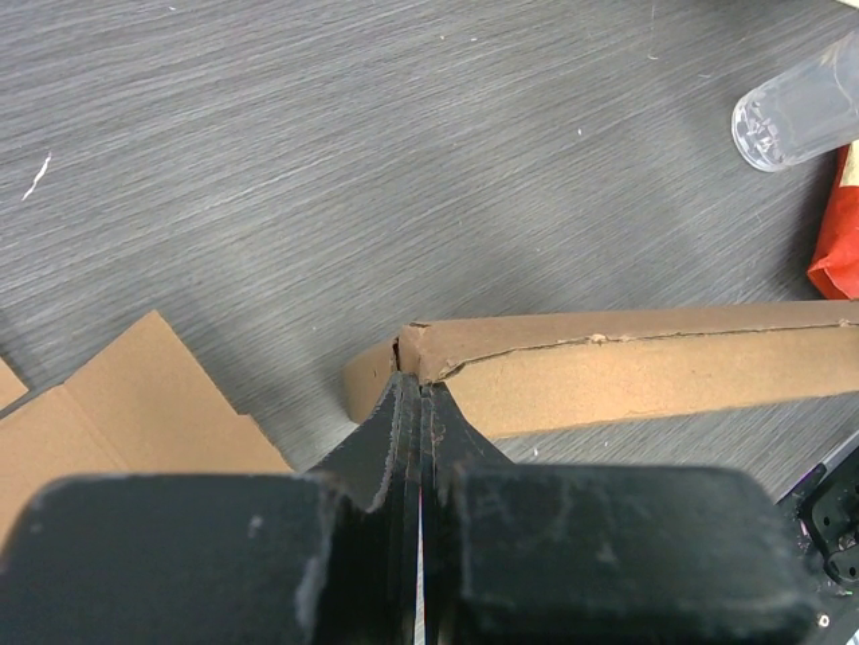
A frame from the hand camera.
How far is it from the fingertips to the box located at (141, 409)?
About 14.7 centimeters from the box located at (141, 409).
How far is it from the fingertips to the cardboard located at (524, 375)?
About 3.3 centimeters from the cardboard located at (524, 375).
